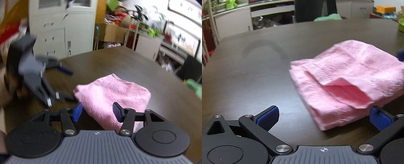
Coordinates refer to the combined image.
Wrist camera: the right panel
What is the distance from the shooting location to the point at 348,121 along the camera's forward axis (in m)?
0.166

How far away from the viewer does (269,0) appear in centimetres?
148.7

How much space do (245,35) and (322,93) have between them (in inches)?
18.33

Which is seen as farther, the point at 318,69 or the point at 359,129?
the point at 318,69

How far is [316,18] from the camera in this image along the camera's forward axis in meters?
1.388

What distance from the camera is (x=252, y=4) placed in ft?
4.376

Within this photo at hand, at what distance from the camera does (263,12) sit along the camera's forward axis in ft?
4.572

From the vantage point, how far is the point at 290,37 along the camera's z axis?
0.457 metres

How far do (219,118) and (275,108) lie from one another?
6.3 cm

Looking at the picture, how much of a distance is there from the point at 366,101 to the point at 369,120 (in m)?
0.035

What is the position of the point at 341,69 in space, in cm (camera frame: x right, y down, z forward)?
(6.7, -2.3, 24.3)

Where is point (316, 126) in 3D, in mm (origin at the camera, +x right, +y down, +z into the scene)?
(17, 58, 177)

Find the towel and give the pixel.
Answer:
(352, 75)

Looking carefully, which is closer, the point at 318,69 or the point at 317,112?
the point at 317,112

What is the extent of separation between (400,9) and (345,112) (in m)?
1.838

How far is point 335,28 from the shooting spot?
51.9 centimetres

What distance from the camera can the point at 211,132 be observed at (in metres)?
0.073

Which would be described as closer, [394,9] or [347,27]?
[347,27]

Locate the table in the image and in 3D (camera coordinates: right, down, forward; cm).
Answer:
(249, 70), at (-11.9, -2.4, 30.2)
